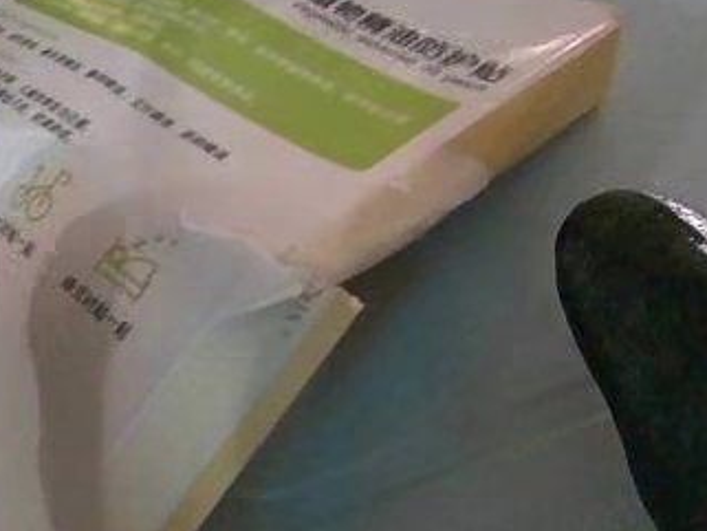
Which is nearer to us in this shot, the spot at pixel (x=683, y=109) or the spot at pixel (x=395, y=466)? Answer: spot at pixel (x=395, y=466)
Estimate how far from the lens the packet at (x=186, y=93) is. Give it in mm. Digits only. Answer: 128
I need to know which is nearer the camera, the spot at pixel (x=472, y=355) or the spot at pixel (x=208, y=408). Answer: spot at pixel (x=208, y=408)
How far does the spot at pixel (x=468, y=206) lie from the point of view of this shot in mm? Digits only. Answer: 126
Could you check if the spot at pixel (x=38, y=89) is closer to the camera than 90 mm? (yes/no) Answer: No
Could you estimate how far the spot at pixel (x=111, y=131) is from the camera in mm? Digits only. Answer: 123
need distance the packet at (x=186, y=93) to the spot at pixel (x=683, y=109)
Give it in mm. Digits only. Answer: 73
